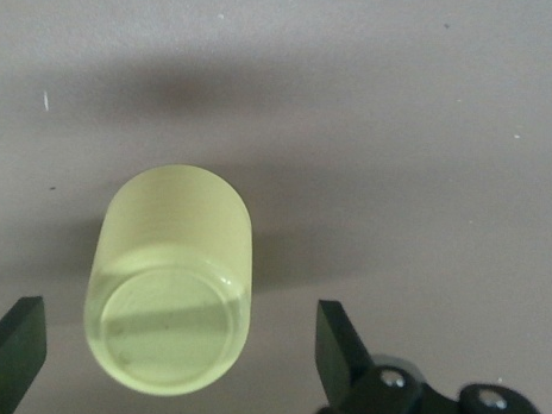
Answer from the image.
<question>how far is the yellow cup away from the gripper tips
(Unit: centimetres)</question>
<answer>1.4 cm</answer>
